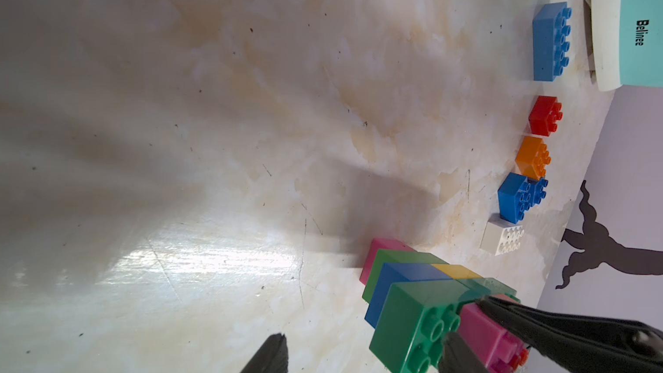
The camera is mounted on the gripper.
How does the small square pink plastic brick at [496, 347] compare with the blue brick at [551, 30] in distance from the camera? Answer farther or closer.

closer

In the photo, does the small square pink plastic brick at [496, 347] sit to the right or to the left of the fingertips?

right

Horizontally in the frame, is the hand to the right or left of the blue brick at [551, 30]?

left

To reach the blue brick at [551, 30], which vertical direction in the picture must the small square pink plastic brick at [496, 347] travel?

up

